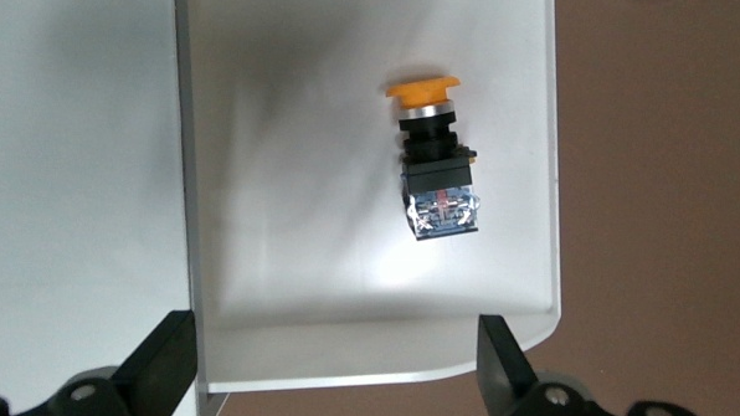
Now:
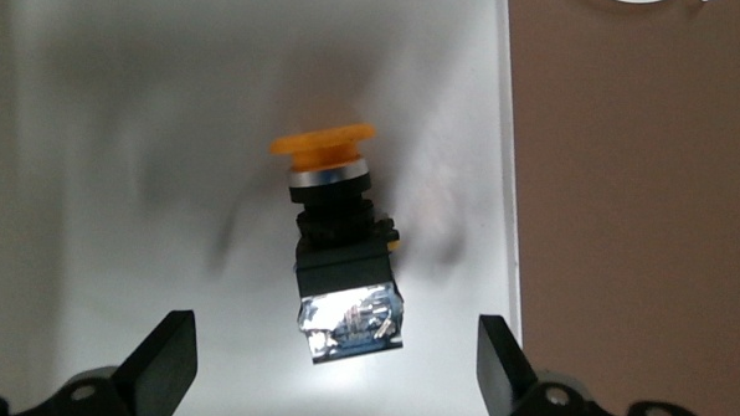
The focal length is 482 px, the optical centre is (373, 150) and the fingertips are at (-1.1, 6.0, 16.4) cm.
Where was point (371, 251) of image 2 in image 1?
[457, 164]
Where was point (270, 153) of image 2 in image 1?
[385, 96]
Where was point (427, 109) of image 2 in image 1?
[493, 68]
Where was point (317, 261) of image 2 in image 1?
[418, 170]
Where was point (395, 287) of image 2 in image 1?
[473, 189]
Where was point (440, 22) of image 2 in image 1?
[502, 6]
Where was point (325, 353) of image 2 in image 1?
[424, 233]
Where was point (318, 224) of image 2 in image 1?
[419, 145]
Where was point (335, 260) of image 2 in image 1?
[431, 169]
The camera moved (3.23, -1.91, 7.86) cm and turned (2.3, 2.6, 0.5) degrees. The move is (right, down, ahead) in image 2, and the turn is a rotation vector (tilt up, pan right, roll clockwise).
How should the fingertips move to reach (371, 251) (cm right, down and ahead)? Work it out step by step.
Same point in image 1: (457, 164)
Lens distortion: small
With the camera's turn undone = (457, 164) rotated by (-2.3, -2.6, -0.5) degrees = (435, 183)
Shift in y = 183 - 251 = -68 px
Pixels from centre = 183 - 150 = 33 px
Depth = (focal length · move down - pixels from centre · move ahead) / shift = (482 · (-1.91) - 33 · 7.86) / (-68) = (-920.62 - 259.38) / (-68) = -1180 / (-68) = 17.4 cm
Right of the camera = (x - centre x) · depth / focal length = (371 - 373) · 17.4 / 482 = -0.1 cm
Down from the camera = (y - centre y) · depth / focal length = (251 - 150) · 17.4 / 482 = 3.6 cm
Offset = (right, down, depth) - fingertips = (-0.1, 3.6, 17.4) - (-1.1, 6.0, 16.4) = (1.0, -2.4, 1.0) cm
Between the fingers? no
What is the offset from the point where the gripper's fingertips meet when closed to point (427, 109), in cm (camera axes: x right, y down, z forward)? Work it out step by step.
Same point in image 1: (493, 68)
Lens distortion: small
With the camera's turn undone = (493, 68) rotated by (-2.3, -2.6, -0.5) degrees = (469, 88)
Shift in x = 469 - 427 = 42 px
Pixels from centre = 469 - 373 = 96 px
Depth = (focal length · move right - pixels from centre · move ahead) / shift = (482 · 3.23 - 96 · 7.86) / 42 = (1556.86 - 754.56) / 42 = 802.3 / 42 = 19.1 cm
Right of the camera = (x - centre x) · depth / focal length = (427 - 373) · 19.1 / 482 = 2.1 cm
Down from the camera = (y - centre y) · depth / focal length = (109 - 150) · 19.1 / 482 = -1.6 cm
Offset = (right, down, depth) - fingertips = (2.1, -1.6, 19.1) - (-1.1, 6.0, 16.4) = (3.2, -7.6, 2.7) cm
Between the fingers? no
